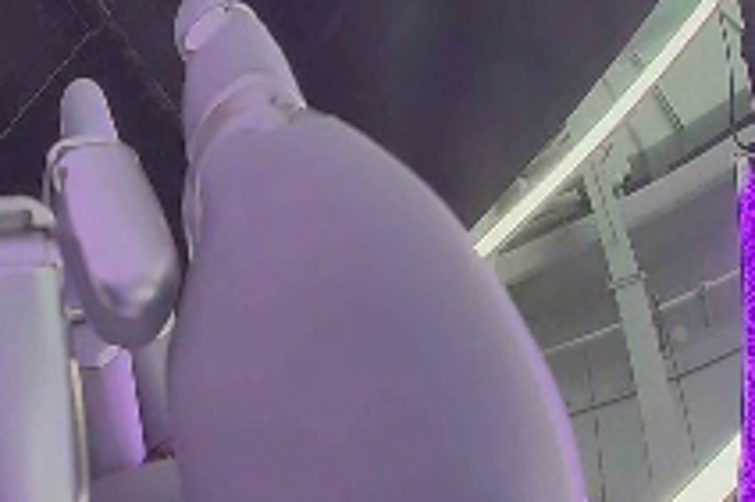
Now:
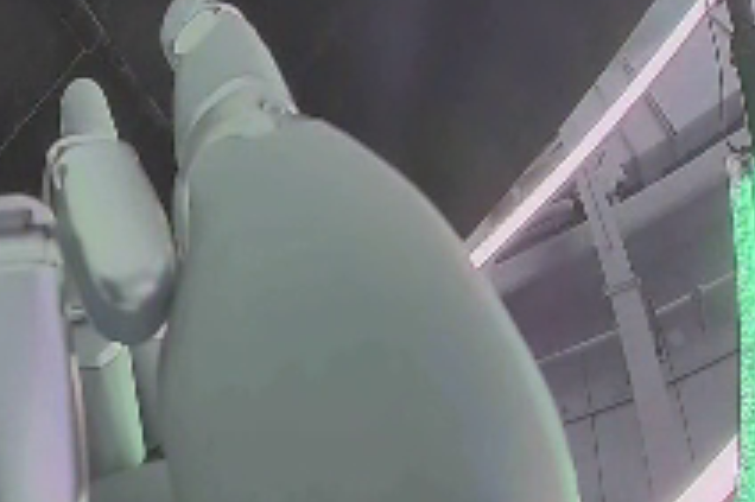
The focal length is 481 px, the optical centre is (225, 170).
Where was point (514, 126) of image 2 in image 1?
[521, 116]
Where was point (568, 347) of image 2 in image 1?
[570, 340]
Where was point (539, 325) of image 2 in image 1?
[542, 317]
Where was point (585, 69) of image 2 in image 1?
[593, 61]
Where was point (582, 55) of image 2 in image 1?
[590, 47]
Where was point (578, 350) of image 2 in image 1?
[581, 343]
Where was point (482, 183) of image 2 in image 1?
[487, 174]
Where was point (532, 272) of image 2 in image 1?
[535, 264]
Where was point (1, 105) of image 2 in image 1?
[6, 86]
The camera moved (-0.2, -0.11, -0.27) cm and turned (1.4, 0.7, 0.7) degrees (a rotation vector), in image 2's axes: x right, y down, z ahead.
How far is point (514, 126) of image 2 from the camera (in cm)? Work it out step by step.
In image 1: (521, 116)
Lens distortion: too large to triangulate
Depth ≈ 120.1 cm
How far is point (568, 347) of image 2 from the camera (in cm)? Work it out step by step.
In image 1: (570, 340)
Lens distortion: too large to triangulate
Depth ≈ 235.5 cm
